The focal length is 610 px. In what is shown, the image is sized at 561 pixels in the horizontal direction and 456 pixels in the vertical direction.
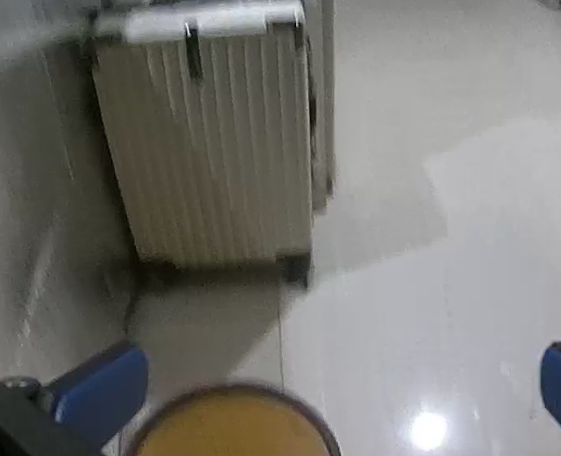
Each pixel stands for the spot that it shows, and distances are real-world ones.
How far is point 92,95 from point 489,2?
1.996m

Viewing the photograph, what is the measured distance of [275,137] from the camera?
0.994m

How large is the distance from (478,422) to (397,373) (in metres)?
0.168

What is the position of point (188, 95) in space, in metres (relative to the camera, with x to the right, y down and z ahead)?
(-0.147, -0.208, 0.939)

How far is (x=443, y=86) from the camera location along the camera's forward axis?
5.904 ft

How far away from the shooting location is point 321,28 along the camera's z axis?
1.088 metres

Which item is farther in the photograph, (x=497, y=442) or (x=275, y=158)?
(x=275, y=158)

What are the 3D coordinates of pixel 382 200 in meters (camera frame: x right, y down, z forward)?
(0.234, -0.064, 1.390)

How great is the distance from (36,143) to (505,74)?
157.1cm

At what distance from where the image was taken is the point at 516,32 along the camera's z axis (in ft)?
6.894

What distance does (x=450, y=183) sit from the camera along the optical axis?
56.03 inches

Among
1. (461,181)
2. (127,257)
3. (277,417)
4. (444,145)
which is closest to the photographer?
(277,417)

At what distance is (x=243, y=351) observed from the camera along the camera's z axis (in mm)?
1088

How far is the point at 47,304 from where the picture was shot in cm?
73.8

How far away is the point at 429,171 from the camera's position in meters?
1.461

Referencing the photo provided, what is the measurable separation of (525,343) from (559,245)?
0.295m

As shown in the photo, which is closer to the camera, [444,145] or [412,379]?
[412,379]

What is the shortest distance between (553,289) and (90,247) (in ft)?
2.868

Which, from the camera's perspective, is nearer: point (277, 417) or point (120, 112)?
point (277, 417)

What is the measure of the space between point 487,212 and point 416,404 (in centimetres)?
54.4

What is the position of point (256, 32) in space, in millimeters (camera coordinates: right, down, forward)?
(-39, -289, 871)

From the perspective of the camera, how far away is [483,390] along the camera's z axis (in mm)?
975

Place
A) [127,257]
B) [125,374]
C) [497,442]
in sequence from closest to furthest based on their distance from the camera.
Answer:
1. [125,374]
2. [497,442]
3. [127,257]
